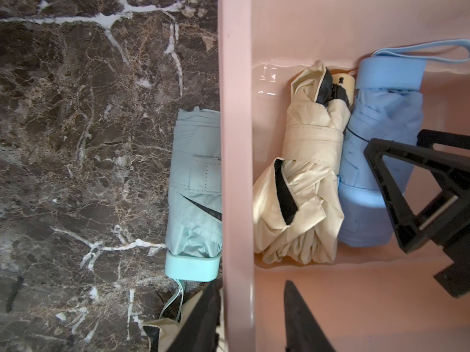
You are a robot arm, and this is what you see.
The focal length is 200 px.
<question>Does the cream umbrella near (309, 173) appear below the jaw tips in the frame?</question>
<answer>no</answer>
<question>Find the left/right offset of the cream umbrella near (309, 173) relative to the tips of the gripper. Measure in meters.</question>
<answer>right 0.048 meters</answer>
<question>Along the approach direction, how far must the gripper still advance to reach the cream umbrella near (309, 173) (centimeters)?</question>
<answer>~8.8 centimeters</answer>
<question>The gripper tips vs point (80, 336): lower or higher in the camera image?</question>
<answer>higher</answer>
